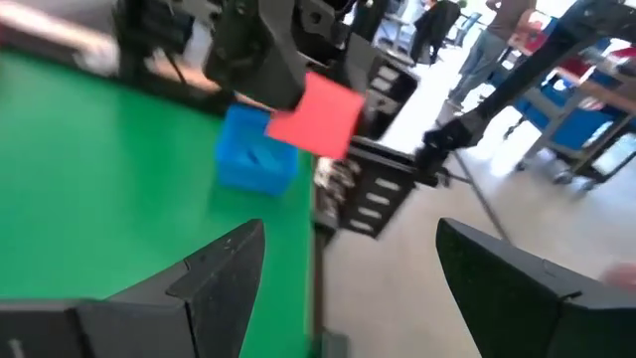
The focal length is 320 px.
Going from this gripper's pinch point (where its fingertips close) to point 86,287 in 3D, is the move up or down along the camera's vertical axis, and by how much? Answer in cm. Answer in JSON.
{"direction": "down", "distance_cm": 7.7}

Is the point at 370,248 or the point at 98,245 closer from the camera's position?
the point at 98,245

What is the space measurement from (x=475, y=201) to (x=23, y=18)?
8.757ft

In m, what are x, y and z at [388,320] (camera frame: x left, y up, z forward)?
(-0.290, -0.595, 1.379)

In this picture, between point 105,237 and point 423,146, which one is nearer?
point 105,237

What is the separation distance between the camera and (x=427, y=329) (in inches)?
55.46

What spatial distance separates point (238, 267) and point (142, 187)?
1.252 feet

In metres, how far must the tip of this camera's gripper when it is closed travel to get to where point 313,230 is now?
0.353

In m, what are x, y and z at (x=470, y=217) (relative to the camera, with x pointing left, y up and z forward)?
(-1.081, -0.253, 2.310)

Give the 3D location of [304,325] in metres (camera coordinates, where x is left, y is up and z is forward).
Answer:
(0.017, -0.152, 0.340)

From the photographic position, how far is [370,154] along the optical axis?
66.0cm

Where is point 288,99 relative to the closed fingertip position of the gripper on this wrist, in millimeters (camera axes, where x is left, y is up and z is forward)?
(24, 54, 27)

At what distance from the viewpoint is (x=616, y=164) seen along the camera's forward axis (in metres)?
3.369

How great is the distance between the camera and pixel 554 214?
2.723 meters

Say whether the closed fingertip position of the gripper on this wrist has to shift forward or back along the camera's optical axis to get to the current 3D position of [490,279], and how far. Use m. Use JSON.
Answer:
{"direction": "back", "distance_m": 0.031}

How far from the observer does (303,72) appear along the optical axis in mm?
139

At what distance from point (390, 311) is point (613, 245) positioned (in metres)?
2.491

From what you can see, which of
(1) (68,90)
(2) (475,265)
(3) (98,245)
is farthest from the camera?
(1) (68,90)

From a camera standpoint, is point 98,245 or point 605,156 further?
point 605,156

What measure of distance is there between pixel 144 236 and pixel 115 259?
0.038 metres

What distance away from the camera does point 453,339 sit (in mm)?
1415

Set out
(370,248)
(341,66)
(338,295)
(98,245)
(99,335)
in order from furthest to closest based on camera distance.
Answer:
(370,248) → (338,295) → (98,245) → (341,66) → (99,335)

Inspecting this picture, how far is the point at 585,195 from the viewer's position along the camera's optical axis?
3400 mm

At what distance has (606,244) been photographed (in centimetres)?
264.1

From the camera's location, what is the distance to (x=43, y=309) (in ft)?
0.116

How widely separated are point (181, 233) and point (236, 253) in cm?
32.6
